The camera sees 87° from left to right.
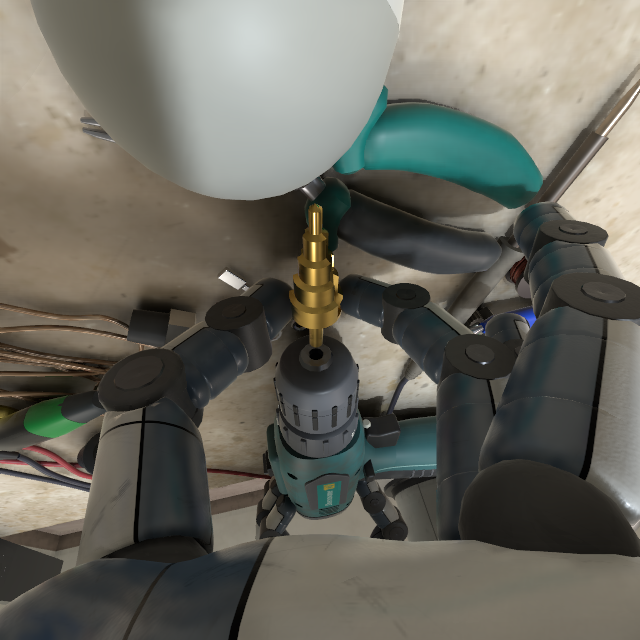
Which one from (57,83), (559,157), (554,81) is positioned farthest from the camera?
(559,157)

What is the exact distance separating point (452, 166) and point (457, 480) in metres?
0.091

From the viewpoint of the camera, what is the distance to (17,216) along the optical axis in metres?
0.109

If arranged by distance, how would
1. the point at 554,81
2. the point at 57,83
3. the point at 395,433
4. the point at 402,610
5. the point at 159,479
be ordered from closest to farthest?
the point at 402,610
the point at 159,479
the point at 57,83
the point at 554,81
the point at 395,433

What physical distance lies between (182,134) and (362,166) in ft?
0.215

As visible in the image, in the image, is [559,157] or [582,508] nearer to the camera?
[582,508]

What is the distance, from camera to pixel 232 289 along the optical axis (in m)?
0.148

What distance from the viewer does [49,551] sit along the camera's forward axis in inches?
87.14

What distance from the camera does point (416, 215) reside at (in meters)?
0.136

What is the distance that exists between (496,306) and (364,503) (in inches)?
7.46

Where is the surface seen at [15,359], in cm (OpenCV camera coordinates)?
(-13.6, 1.8, 15.1)

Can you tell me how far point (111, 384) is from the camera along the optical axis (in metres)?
0.088

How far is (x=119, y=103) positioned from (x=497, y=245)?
0.137 m

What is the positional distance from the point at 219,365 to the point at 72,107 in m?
0.080

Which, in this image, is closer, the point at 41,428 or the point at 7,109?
the point at 7,109

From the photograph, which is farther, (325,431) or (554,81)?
(325,431)

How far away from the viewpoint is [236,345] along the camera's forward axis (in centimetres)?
10.5

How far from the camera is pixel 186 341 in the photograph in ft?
0.330

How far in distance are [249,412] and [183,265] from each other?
5.06 inches

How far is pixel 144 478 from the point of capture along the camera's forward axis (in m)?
0.066

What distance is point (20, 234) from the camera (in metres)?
0.114

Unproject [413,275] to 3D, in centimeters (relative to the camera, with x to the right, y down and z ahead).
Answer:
(4.5, -2.1, 16.1)

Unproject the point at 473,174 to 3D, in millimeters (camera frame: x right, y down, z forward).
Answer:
(50, -48, 111)
